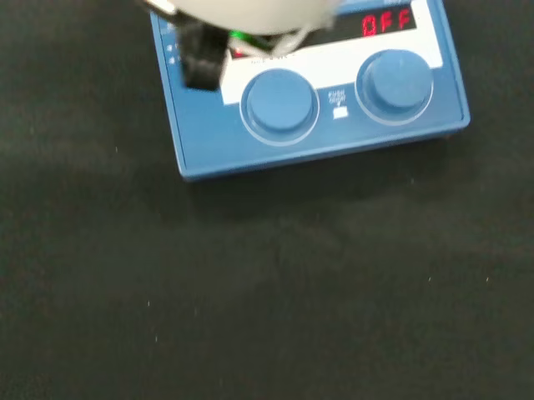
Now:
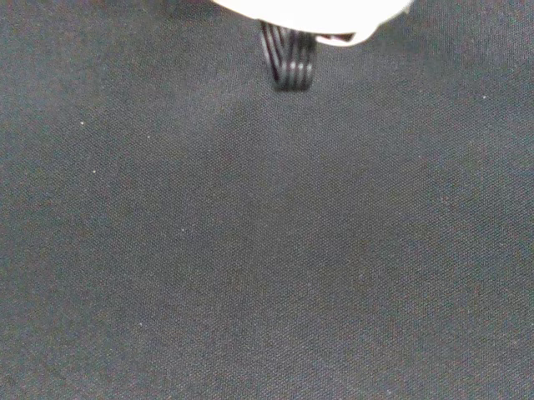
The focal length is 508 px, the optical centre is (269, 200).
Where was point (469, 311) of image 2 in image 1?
out of view
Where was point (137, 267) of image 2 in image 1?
out of view
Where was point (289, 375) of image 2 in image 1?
out of view
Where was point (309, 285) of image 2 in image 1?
out of view
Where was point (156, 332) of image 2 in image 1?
out of view
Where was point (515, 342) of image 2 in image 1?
out of view
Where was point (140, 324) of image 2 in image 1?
out of view
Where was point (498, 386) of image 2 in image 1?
out of view
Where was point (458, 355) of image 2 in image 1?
out of view
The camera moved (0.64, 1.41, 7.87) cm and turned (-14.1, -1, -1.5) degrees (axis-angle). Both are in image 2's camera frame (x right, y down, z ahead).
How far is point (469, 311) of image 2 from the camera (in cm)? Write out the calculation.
In image 1: out of view, so can't triangulate
Depth by eye ≈ 16.9 cm
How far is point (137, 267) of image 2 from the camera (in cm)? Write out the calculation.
In image 1: out of view, so can't triangulate
Depth by eye ≈ 17.1 cm
